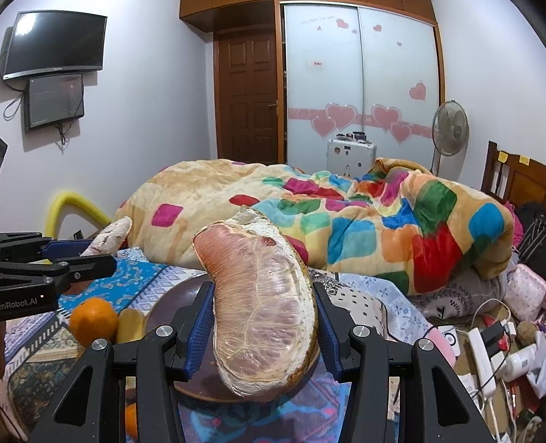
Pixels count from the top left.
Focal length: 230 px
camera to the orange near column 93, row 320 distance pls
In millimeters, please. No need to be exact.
166 millimeters

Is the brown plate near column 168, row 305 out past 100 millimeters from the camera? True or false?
true

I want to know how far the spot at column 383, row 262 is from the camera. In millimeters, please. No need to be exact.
441 millimeters

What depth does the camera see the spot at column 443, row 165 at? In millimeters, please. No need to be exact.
1478 millimeters

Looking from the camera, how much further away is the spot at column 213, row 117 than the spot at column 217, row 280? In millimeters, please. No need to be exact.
2438 millimeters

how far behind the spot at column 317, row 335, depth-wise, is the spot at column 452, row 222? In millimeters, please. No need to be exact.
319 millimeters

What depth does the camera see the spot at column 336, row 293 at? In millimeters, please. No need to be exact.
282 millimeters

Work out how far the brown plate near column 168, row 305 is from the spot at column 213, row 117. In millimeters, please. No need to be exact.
2763 millimeters

